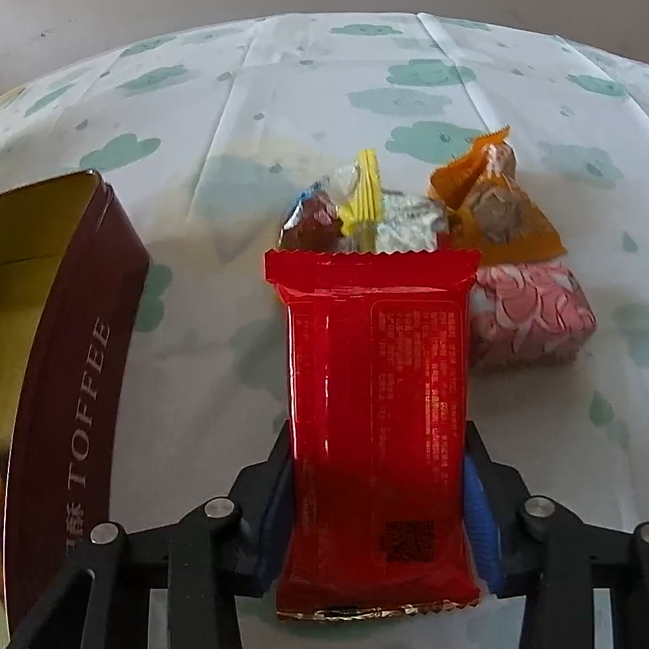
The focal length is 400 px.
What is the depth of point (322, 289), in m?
0.100
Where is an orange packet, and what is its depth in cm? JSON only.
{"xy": [503, 206], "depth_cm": 15.1}
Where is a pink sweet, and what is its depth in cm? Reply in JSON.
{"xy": [532, 317], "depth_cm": 12.6}
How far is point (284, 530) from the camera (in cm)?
8.4
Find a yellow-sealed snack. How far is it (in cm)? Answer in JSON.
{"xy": [360, 209], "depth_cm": 12.4}
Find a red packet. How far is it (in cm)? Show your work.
Location: (379, 428)
Endpoints: (290, 432), (464, 432)
Span in the image = 464 - 290 = 174 px
Physical span ≈ 4.4 cm
Depth = focal length * physical span / span in the image = 400 * 4.4 / 174 = 10.1 cm
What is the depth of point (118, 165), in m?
0.194
